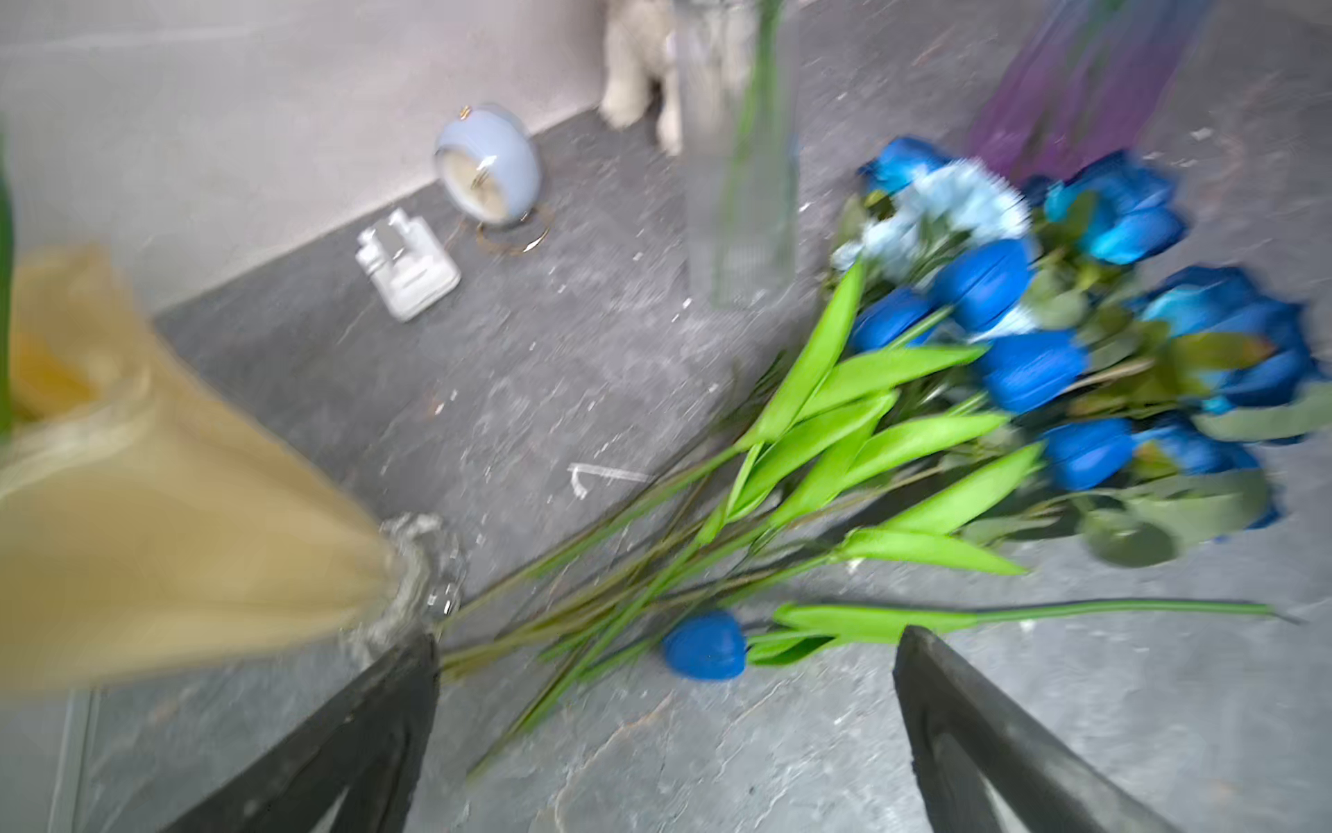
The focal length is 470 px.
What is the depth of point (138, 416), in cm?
13.7
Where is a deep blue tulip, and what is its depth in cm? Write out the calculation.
Pixel: (705, 646)
Edge pixels: (664, 658), (745, 639)
Size in pixels = √((745 - 664)² + (658 - 639)²) = 83 px
Real size ≈ 4.4 cm
Depth = focal length · real size / size in pixels = 470 · 4.4 / 83 = 24.9 cm
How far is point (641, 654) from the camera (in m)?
0.277
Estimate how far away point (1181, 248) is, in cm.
34.2
